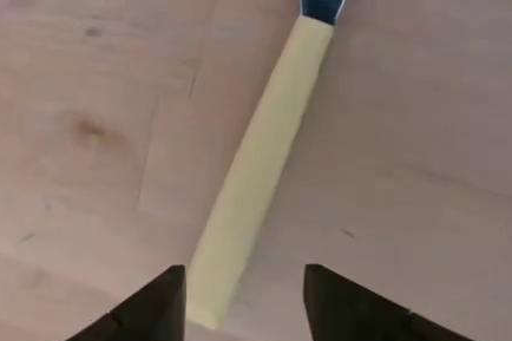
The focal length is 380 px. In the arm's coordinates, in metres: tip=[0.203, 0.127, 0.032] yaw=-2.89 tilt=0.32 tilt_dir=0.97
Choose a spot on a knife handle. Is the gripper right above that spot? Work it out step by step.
Knife handle: pixel (255, 163)
Going straight down, the gripper lands at: (259, 218)
Gap right in the picture ≈ -0.003 m
Gap up in the picture ≈ 0.020 m
Picture right, in the arm's axes = (cos(yaw), sin(yaw)) = (cos(-2.89), sin(-2.89)) = (-0.969, -0.249)
Picture up, in the arm's axes = (-sin(yaw), cos(yaw)) = (0.249, -0.969)
Move = gap right × picture right + gap up × picture up = -0.003 × (-0.969, -0.249) + 0.020 × (0.249, -0.969) = (0.008, -0.019) m
Target = tip + move = (0.203, 0.127) + (0.008, -0.019) = (0.211, 0.108) m
Distance to move = √(0.008² + (-0.019)²) = 0.021 m
Lined up (within 0.02 m)? 0.021 ≥ 0.02, so no
